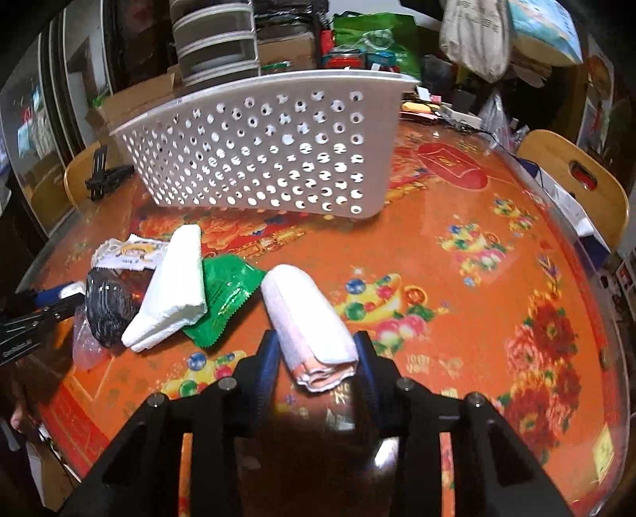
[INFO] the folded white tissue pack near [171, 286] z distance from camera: 12.7 centimeters
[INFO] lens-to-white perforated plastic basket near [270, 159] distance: 16.4 centimeters
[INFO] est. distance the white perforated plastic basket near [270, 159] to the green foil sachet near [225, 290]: 10.0 centimeters
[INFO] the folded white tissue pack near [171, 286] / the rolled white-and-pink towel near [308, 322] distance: 8.4 centimeters
